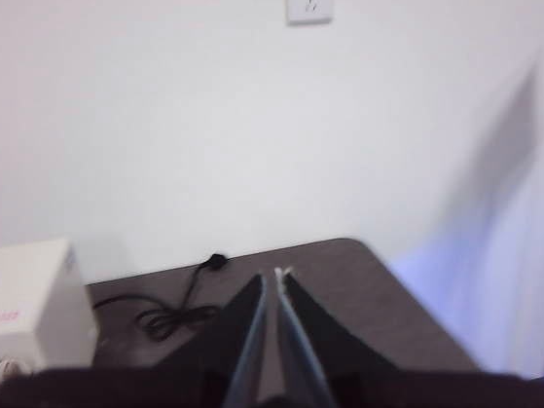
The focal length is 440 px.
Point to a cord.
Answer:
(165, 313)

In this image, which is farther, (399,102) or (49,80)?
(399,102)

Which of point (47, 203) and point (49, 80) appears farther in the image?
point (47, 203)

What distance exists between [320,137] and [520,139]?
0.488m

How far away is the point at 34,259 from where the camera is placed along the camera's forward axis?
1.948 ft

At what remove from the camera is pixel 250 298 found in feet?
0.358

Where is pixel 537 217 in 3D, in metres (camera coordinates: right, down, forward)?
(0.684, 0.035, 1.132)

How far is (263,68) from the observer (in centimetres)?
79.1

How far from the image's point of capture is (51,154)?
2.508ft

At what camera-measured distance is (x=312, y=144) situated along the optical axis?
2.895 feet

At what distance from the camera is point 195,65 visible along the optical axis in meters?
0.760

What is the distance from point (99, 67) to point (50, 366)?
46.7 cm

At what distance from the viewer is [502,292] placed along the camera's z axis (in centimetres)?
122.1

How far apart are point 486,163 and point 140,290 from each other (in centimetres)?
80.9

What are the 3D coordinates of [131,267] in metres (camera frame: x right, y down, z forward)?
(-0.288, 0.130, 0.906)

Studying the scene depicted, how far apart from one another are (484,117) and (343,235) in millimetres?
400

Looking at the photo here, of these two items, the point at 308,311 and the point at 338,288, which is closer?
the point at 308,311

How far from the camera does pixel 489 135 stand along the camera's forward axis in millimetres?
980
